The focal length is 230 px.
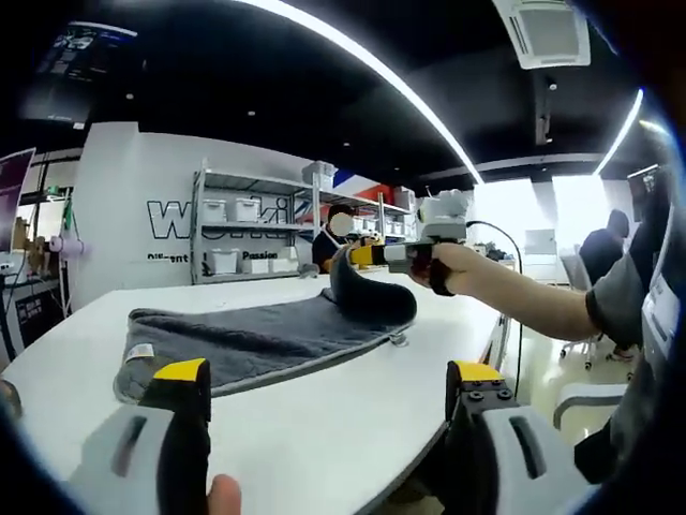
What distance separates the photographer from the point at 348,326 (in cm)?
37.6

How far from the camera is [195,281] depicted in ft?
8.043

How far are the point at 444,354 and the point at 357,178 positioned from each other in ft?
17.485

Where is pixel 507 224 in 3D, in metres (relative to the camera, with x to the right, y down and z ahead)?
(4.407, -0.911, 4.526)

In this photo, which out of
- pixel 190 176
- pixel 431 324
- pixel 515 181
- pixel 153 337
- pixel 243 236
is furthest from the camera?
pixel 515 181

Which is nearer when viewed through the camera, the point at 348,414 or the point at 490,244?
the point at 348,414

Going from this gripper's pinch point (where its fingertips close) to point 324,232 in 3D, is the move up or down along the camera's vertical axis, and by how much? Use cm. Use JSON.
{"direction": "up", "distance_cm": 30.2}

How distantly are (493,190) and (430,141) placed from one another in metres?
2.640

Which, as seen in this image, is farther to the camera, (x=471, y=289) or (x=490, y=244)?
(x=490, y=244)

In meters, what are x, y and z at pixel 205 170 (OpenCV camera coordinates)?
(-1.445, -0.998, 2.061)

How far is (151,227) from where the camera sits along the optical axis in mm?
2122

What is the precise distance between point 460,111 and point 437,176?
283.8 centimetres

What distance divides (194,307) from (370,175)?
17.336ft

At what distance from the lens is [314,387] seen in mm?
201

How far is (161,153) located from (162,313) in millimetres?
3087

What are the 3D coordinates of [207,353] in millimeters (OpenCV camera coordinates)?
(-162, 117, 234)

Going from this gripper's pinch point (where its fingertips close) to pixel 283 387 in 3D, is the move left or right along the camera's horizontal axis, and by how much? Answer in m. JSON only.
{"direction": "left", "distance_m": 0.050}

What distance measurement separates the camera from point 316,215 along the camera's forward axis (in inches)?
127.15

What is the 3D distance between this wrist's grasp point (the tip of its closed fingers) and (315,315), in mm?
340

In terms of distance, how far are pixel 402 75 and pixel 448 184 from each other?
4081mm

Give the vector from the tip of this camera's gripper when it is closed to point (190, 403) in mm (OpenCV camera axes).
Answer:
(-52, 4, -65)

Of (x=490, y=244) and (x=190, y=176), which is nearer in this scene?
(x=190, y=176)

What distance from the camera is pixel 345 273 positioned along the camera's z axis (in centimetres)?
38.0

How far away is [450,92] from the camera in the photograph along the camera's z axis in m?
2.267

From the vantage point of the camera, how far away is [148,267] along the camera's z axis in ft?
6.827

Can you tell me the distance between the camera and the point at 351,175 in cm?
502.1

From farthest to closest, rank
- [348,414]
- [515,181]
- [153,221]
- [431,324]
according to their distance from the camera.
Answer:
1. [515,181]
2. [153,221]
3. [431,324]
4. [348,414]
